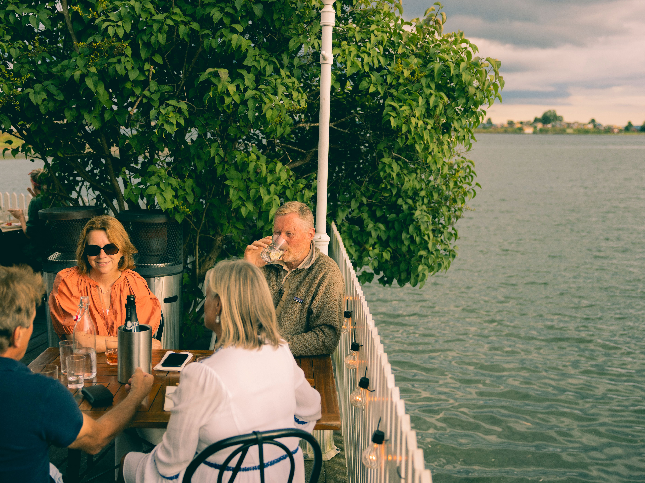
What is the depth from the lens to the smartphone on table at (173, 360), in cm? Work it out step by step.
Opposite edges: (161, 365), (188, 354)
Physical span parallel to the image plane ≈ 14.8 cm
Apparent span = √((188 − 161)² + (365 − 354)²) = 29 px
Focal length ≈ 550 px
Distance = focal length × physical span / apparent span = 550 × 14.8 / 29 = 280.7 cm
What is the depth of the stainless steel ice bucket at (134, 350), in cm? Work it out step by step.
Opposite edges: (122, 325), (122, 383)
Physical span parallel to the image plane ≈ 27.8 cm
Apparent span = 383 − 325 = 58 px
Distance = focal length × physical span / apparent span = 550 × 27.8 / 58 = 263.6 cm
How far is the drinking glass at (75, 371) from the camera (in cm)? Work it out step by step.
Opposite edges: (75, 354), (75, 389)
Physical span parallel to the image plane ≈ 16.3 cm
Apparent span = 389 − 354 = 35 px
Distance = focal length × physical span / apparent span = 550 × 16.3 / 35 = 256.1 cm
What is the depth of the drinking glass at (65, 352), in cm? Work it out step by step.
Opposite edges: (63, 340), (66, 373)
Physical span parallel to the image plane ≈ 16.0 cm
Apparent span = √((66 − 63)² + (373 − 340)²) = 33 px
Distance = focal length × physical span / apparent span = 550 × 16.0 / 33 = 266.7 cm
